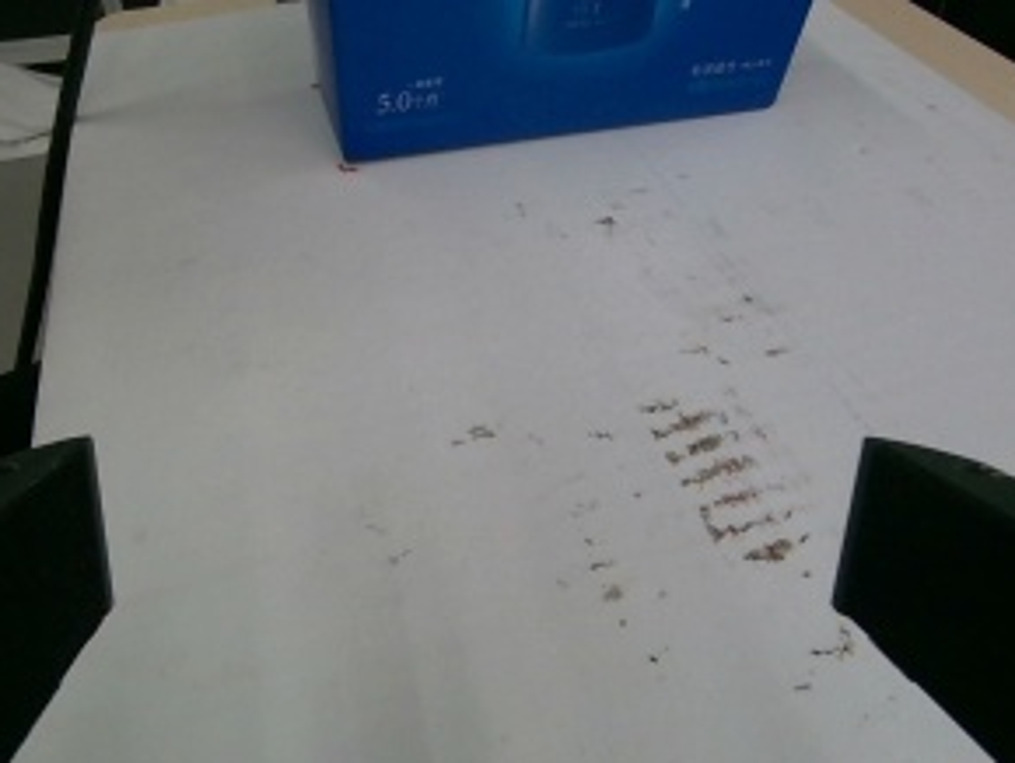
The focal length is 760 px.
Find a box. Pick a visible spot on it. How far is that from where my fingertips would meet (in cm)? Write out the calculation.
Where the fingertips would meet: pixel (461, 463), depth ≈ 11.2 cm
Box: pixel (449, 75), depth ≈ 37.2 cm
Ahead = object depth - fingertip depth = 37.2 - 11.2 = 26.0 cm
Right of the fingertips ≈ 1.5 cm
Down from the fingertips ≈ -17.5 cm
Straight-line distance = √(ahead² + right² + down²) = √(26.0² + 1.5² + (-17.5)²) = 31.4 cm
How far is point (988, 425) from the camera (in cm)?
27.3
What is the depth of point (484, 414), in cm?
28.5
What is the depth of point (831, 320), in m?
0.312
